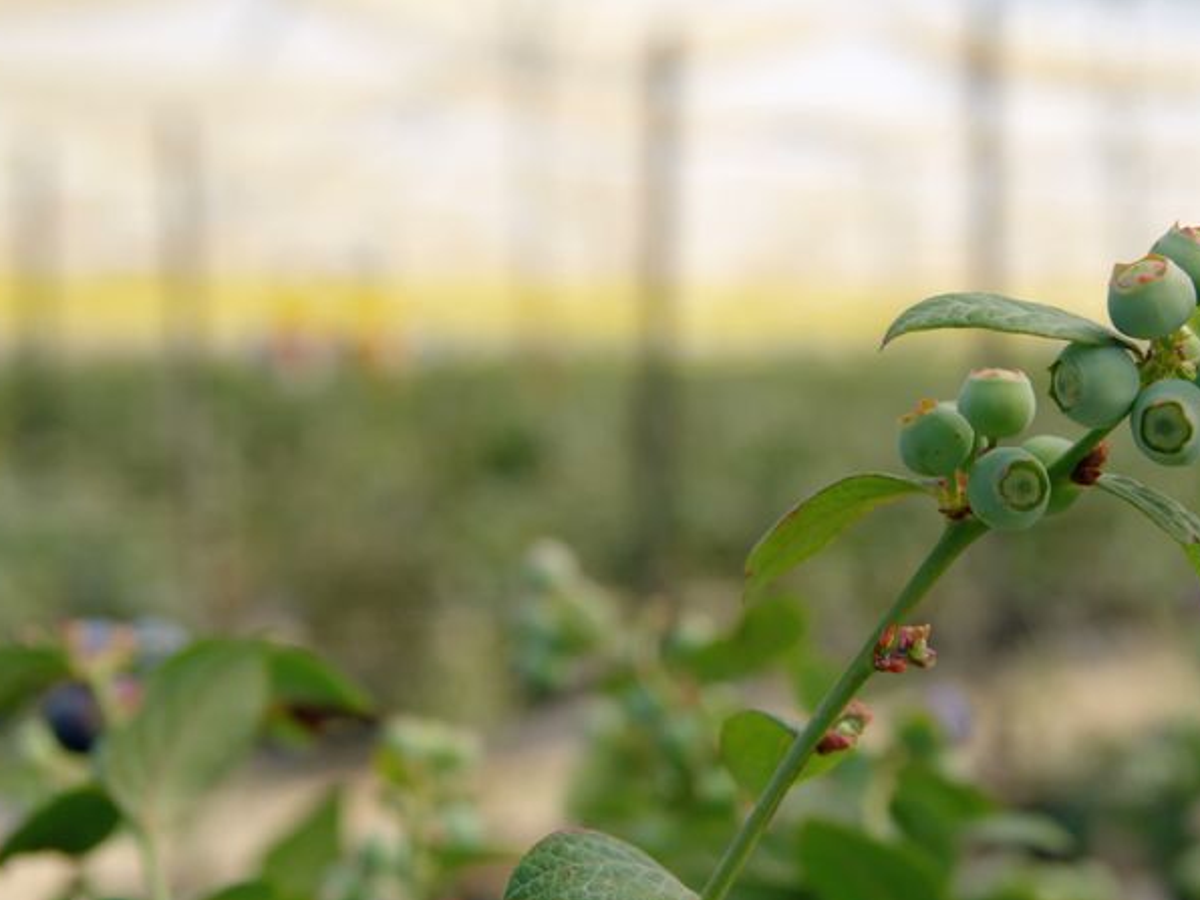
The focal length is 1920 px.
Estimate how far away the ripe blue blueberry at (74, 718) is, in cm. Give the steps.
Endpoints: (72, 681), (72, 754)
True size: about 2.4 cm
Size in pixels = 754 - 681 = 73 px
Depth = focal length * true size / size in pixels = 1920 * 2.4 / 73 = 63.1 cm
